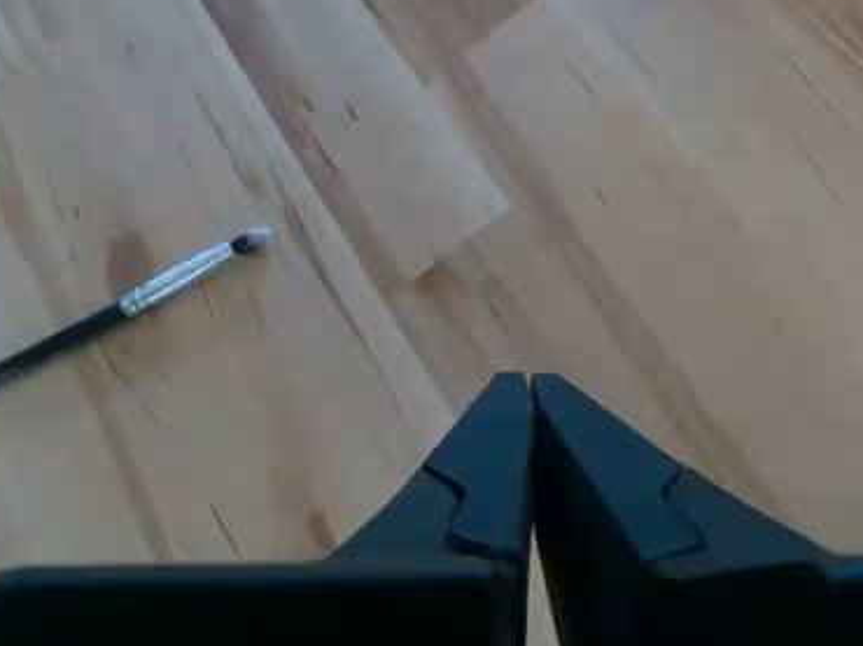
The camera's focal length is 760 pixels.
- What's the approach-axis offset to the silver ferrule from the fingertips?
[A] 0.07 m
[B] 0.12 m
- B
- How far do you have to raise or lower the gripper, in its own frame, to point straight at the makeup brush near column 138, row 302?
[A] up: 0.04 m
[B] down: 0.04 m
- B
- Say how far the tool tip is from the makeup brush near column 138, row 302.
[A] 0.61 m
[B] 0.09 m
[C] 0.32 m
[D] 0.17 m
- D
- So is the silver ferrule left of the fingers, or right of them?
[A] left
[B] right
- A
